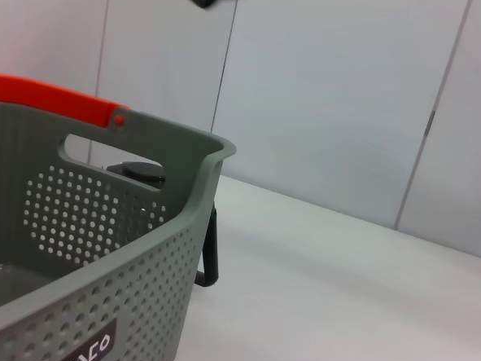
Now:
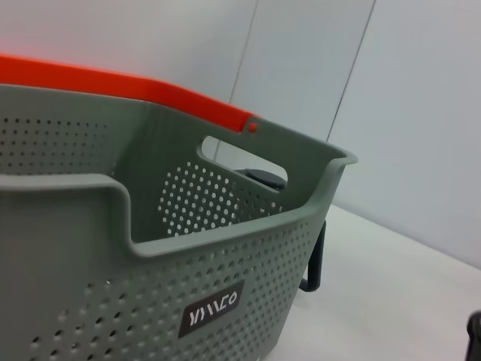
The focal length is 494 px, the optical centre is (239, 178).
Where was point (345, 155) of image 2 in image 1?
[222, 146]
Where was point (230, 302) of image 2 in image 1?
[102, 348]
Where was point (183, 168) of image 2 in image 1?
[46, 174]
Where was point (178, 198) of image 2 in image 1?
[46, 208]
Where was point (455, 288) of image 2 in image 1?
[351, 248]
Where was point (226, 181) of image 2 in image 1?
[98, 183]
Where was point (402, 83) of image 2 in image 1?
[282, 46]
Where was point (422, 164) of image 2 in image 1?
[310, 127]
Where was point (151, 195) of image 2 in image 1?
[13, 207]
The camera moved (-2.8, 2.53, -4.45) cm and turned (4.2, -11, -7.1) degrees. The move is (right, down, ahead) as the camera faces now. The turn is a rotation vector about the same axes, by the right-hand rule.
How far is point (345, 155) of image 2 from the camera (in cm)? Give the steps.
In image 1: (222, 146)
Lens distortion: small
Without the rotation = (222, 146) rotated by (-4.2, 11, 7.1) degrees = (319, 186)
Disparity in y = 186 - 155 = 31 px
Pixels from centre = 186 - 178 = 8 px
Depth = (focal length * move down - pixels from centre * move ahead) / disparity = (494 * 2.53 - 8 * (-4.45)) / 31 = (1249.82 - (-35.6)) / 31 = 1285.42 / 31 = 41.5 cm
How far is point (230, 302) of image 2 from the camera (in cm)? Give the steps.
In image 1: (102, 348)
Lens distortion: small
Without the rotation = (102, 348) rotated by (-4.2, 11, 7.1) degrees = (176, 370)
Disparity in y = 370 - 302 = 68 px
Pixels from centre = 370 - 178 = 192 px
Depth = (focal length * move down - pixels from centre * move ahead) / disparity = (494 * 2.53 - 192 * (-4.45)) / 68 = (1249.82 - (-854.4)) / 68 = 2104.22 / 68 = 30.9 cm
